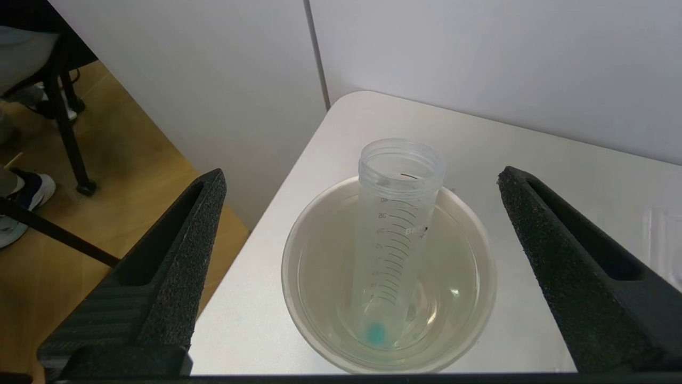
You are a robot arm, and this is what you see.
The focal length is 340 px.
Please estimate how far the emptied test tube at (397, 240) lies from pixel (379, 210). In m, please. If something is missing from the image, reply "null".
=> About 0.016 m.
